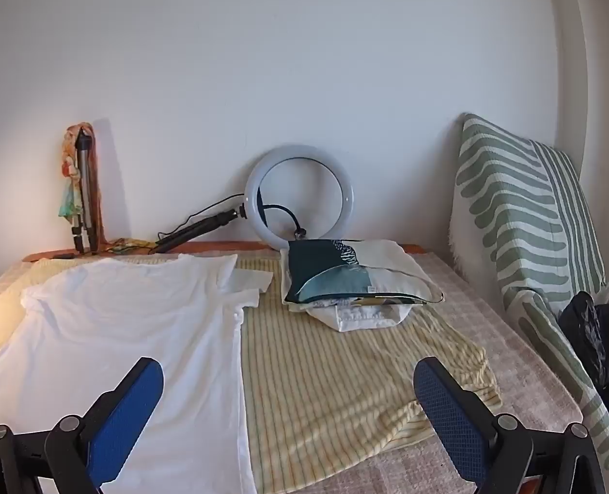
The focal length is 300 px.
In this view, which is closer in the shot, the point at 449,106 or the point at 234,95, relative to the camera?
the point at 234,95

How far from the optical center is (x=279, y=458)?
0.231 m

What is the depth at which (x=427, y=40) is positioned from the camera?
60.4 cm

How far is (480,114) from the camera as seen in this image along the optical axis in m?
0.706

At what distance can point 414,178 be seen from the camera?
757mm

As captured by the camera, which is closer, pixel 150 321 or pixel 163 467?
pixel 163 467

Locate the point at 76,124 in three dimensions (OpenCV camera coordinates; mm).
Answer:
(-561, -324, 538)

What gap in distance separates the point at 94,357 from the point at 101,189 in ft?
1.599

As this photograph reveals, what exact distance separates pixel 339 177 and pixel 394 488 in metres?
0.604

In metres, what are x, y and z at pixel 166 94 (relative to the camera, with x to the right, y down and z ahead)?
(-0.309, -0.360, 0.570)

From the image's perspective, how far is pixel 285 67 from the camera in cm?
59.7

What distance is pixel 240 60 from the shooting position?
572 mm

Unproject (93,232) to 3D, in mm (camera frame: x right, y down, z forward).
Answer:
(-519, -49, 606)

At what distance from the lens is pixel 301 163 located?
0.690 meters

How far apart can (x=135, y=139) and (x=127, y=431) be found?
0.709m

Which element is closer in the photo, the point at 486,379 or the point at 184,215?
the point at 486,379

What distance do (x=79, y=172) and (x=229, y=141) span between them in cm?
37.3

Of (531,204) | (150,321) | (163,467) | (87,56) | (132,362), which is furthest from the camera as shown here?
(531,204)

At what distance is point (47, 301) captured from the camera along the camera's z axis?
15.93 inches

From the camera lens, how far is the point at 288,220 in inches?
28.16

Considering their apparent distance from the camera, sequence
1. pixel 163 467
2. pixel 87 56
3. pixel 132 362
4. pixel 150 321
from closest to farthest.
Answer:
pixel 163 467
pixel 132 362
pixel 150 321
pixel 87 56

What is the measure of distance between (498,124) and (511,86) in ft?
0.521

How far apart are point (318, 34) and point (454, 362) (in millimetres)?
719
